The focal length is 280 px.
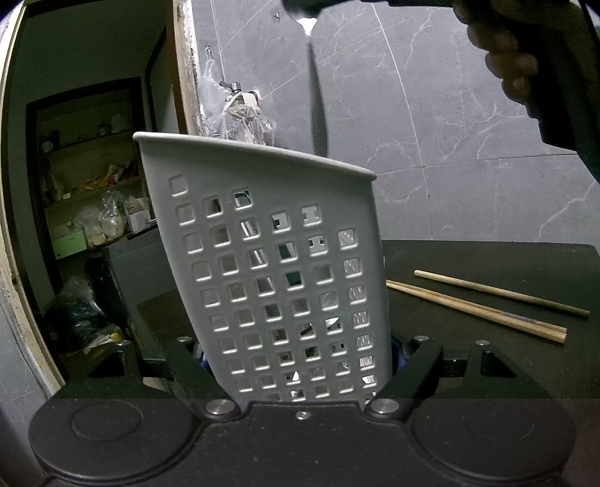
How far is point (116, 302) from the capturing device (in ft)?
4.302

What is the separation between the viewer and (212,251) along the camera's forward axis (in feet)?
0.296

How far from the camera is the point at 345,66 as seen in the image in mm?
513

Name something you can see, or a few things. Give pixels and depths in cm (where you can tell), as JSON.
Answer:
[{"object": "basket", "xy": [278, 285]}, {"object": "metal utensil", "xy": [317, 112], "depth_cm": 62.3}, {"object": "grey marbled tile wall", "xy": [469, 150], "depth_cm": 40.0}, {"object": "plastic bag", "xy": [240, 120], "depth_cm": 62.8}, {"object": "dark table", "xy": [537, 368]}]

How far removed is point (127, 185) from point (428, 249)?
200.7 centimetres

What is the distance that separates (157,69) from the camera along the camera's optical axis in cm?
137.9

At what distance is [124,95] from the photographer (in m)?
1.585

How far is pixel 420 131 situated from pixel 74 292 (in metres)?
1.891

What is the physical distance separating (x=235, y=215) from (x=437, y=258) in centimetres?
40.4

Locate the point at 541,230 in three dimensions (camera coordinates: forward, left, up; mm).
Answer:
(341, -397, 49)

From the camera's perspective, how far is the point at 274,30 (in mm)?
603

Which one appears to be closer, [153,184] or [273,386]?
[153,184]

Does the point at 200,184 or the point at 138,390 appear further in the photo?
the point at 200,184

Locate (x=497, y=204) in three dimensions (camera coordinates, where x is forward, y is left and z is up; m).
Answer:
(0.394, -0.336, 0.095)

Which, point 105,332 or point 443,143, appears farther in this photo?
point 105,332

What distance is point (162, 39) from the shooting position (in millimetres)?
1218

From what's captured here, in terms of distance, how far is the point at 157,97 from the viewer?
1487 millimetres
